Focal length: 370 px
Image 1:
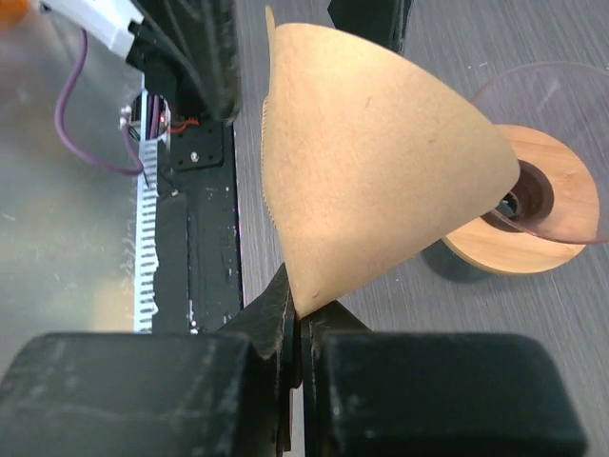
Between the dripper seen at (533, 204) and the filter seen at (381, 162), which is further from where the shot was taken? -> dripper
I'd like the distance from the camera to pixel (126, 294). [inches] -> 17
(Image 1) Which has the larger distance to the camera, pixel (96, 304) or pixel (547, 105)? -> pixel (96, 304)
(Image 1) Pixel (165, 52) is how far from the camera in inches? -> 15
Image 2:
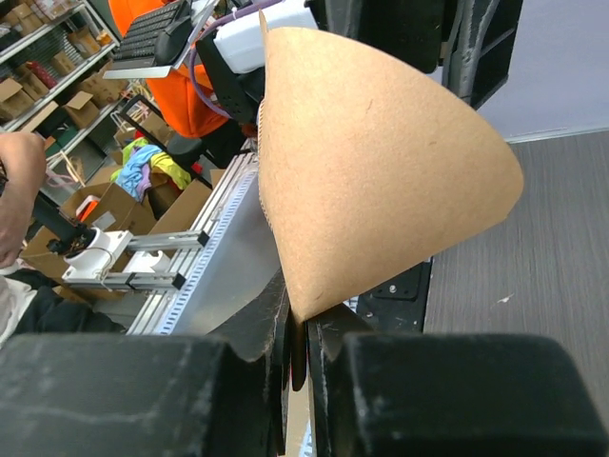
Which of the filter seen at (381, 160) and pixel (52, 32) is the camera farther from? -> pixel (52, 32)
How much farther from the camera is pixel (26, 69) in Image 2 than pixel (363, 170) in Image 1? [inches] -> 121
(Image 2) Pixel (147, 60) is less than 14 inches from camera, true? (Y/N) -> N
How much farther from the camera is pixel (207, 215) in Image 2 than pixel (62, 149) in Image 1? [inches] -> 16
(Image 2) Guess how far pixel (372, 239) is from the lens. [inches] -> 3
